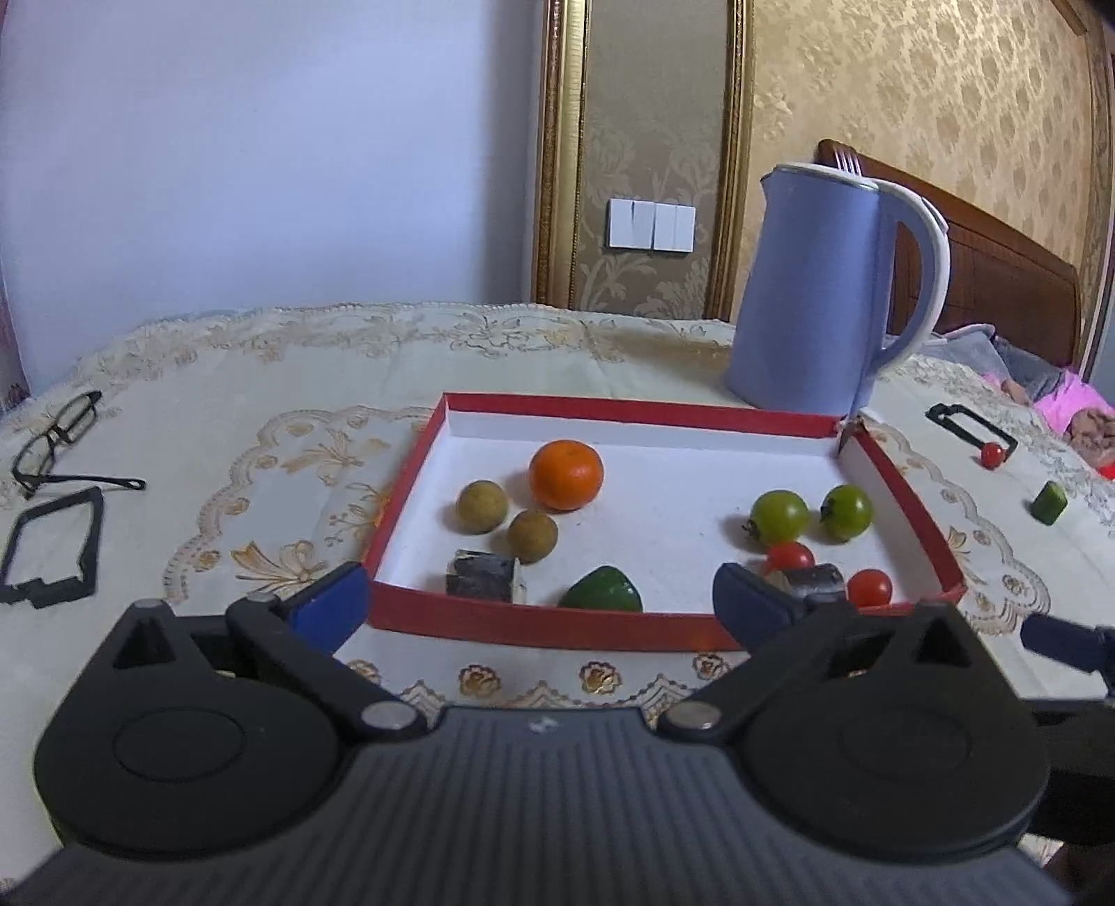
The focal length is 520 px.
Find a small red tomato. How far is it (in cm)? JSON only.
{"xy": [791, 555], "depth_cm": 24.1}
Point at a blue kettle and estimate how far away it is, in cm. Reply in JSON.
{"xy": [807, 347], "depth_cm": 39.8}
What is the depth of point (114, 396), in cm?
41.0
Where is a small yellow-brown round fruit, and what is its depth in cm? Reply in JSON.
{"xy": [481, 504], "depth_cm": 27.4}
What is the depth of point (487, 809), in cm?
4.5
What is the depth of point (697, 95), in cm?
76.1
